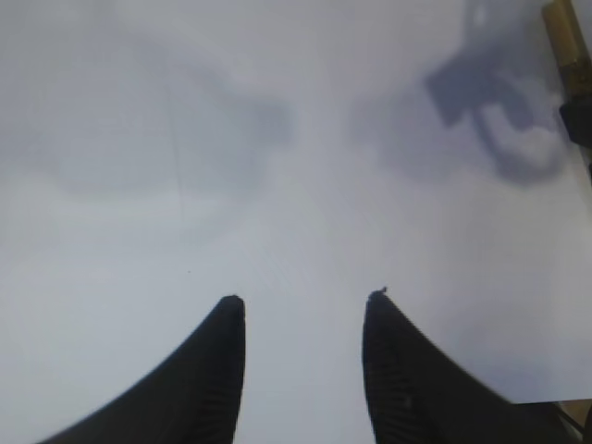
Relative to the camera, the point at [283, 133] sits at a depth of 22.7 centimetres.
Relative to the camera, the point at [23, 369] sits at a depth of 23.5 centimetres.
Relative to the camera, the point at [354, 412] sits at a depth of 25.3 centimetres.
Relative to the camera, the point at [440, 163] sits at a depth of 23.6 centimetres.
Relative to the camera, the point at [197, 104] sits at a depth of 22.2 centimetres.
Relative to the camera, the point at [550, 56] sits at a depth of 23.2 centimetres.
